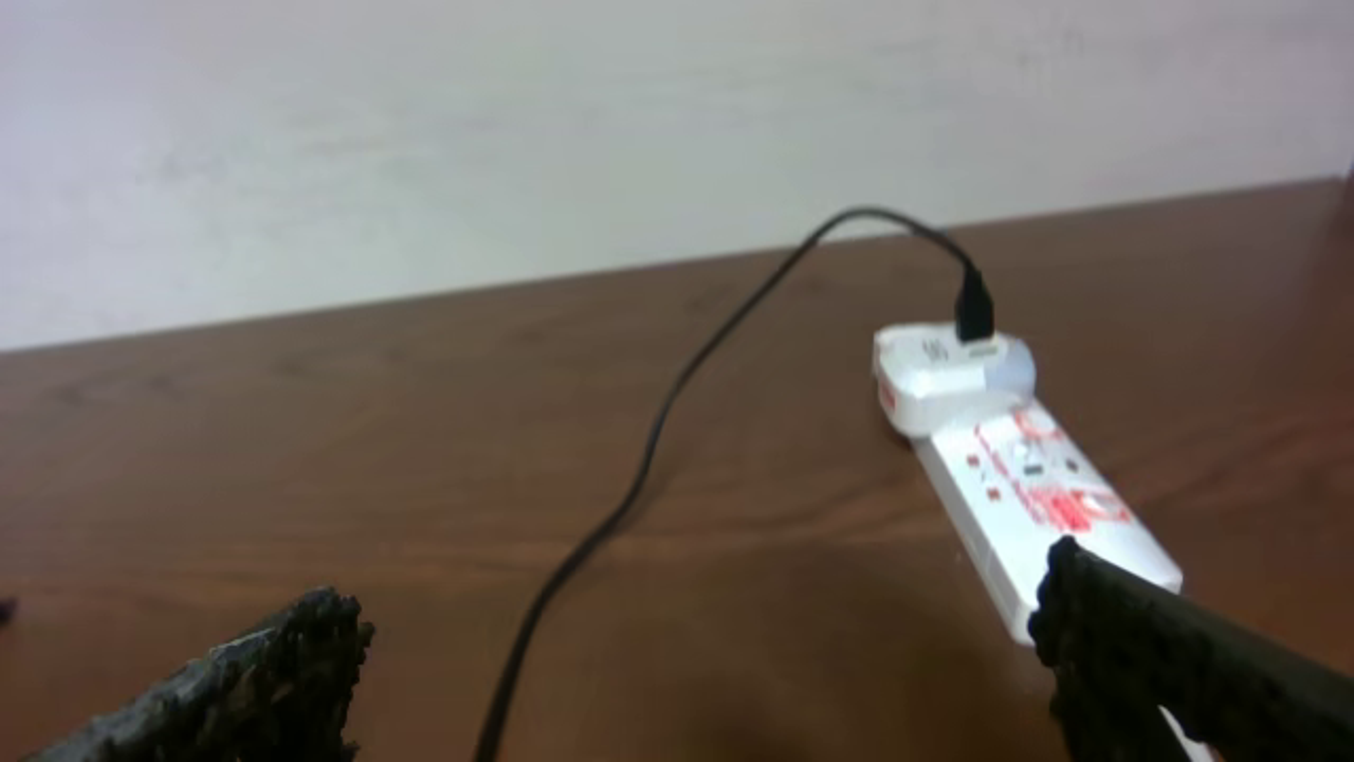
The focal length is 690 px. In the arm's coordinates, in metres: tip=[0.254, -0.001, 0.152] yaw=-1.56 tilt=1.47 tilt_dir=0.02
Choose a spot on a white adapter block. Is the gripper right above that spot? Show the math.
White adapter block: pixel (1022, 487)
Spot straight below the gripper: below the image
Gap right in the image ~ 0.135 m
Gap up in the image ~ 0.166 m
Image right, in the arm's axes = (cos(yaw), sin(yaw)) = (cos(-1.56), sin(-1.56)) = (0.011, -1.000)
Image up, in the arm's axes = (-sin(yaw), cos(yaw)) = (1.000, 0.011)
Move = gap right * image right + gap up * image up = 0.135 * (0.011, -1.000) + 0.166 * (1.000, 0.011) = (0.167, -0.133) m
New position = tip + move = (0.254, -0.001) + (0.167, -0.133) = (0.421, -0.134) m
Length of the move = sqrt(0.167**2 + (-0.133)**2) = 0.213 m
Lined up (within 0.02 m)? 0.213 >= 0.02, so no
